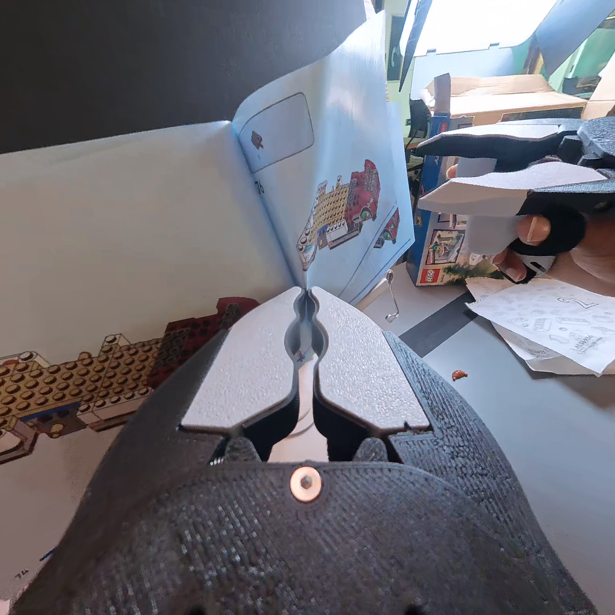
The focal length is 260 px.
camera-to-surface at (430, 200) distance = 16.6 centimeters
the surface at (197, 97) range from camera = 12.3 centimeters
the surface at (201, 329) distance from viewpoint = 12.4 centimeters
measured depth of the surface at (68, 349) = 9.9 centimeters
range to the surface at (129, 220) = 10.2 centimeters
